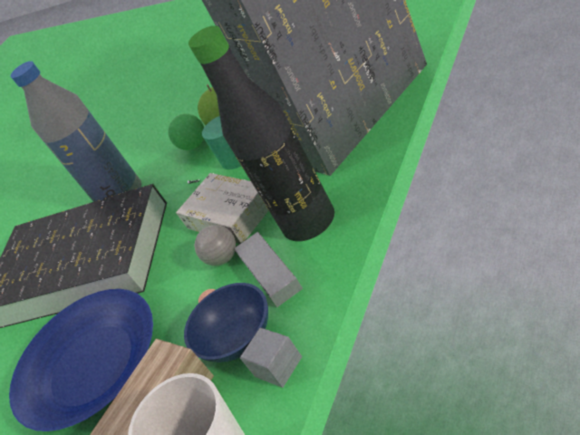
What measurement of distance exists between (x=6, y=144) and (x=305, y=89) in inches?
26.42

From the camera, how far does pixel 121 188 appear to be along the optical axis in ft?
2.944

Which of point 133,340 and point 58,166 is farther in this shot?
point 58,166

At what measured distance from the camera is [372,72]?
0.790 m

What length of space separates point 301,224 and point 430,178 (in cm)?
99.1

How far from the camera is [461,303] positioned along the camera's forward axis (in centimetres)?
137.4

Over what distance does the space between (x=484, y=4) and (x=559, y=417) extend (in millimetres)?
1310

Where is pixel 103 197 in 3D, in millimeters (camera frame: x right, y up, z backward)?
(-233, 25, -896)

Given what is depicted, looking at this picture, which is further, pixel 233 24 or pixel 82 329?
pixel 82 329

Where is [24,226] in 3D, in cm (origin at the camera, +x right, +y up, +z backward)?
(-33.7, -1.1, -90.9)

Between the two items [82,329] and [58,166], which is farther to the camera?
[58,166]

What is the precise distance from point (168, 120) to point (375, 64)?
1.165 feet

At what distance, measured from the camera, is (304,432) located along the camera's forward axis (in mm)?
574

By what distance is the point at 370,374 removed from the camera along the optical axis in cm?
134.6

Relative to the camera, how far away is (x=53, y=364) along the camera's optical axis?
74.5 centimetres

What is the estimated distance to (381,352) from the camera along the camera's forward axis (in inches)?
53.91

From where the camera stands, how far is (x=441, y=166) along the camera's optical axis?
1.662m
